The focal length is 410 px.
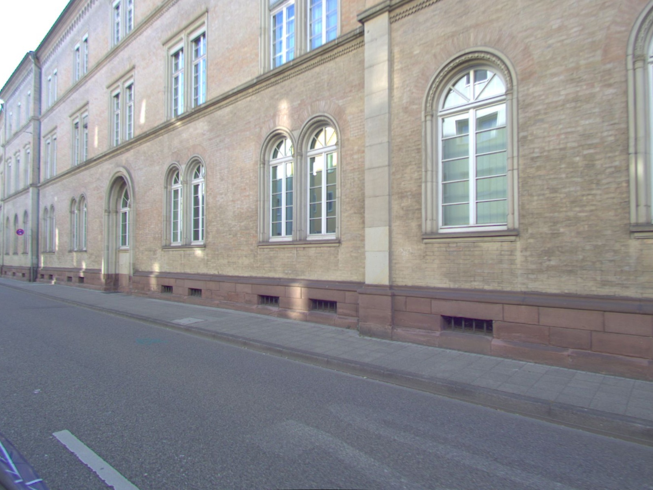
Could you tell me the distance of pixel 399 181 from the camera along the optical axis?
725cm

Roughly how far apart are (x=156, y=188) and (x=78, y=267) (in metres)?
9.05

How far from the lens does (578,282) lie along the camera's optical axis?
5.36 metres

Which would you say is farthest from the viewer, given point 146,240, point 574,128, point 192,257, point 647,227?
point 146,240

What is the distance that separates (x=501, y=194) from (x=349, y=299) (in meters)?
3.42

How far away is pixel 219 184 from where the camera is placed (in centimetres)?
1173

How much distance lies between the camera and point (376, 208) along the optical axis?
7.50m

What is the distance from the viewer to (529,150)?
19.1ft

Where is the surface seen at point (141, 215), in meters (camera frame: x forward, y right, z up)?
(15.25, -6.94, 1.07)

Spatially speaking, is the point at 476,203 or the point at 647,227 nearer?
the point at 647,227

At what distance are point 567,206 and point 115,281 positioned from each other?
17603 millimetres

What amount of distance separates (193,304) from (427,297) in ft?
26.5

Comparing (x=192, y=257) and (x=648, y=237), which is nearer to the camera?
(x=648, y=237)

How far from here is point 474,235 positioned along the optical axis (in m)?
6.24

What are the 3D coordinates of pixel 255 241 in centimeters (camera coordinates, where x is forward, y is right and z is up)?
(1051, -183, 8)

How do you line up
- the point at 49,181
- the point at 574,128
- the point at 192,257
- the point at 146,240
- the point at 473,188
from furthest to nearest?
the point at 49,181 > the point at 146,240 > the point at 192,257 > the point at 473,188 > the point at 574,128

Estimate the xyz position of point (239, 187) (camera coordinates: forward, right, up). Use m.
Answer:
(11.09, -2.36, 1.53)

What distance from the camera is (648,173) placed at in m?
4.91

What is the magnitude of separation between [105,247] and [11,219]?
60.4ft

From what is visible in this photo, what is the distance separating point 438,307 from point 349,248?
2394 millimetres

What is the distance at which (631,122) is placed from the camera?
16.5 ft

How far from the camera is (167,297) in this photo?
44.8 ft

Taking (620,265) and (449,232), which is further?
(449,232)
